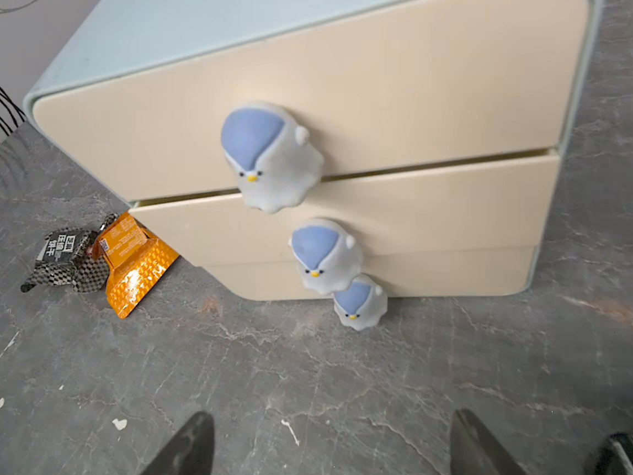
measured fingertip distance to the orange packet: 9.7 in.
gripper lateral delta to the drawer at pixel [434, 79]: 1.0 in right.
fingertip plane to the drawer at pixel [434, 79]: 1.6 in.
Wrist image vertical direction from the gripper's centerline for the drawer at pixel [434, 79]: Up.
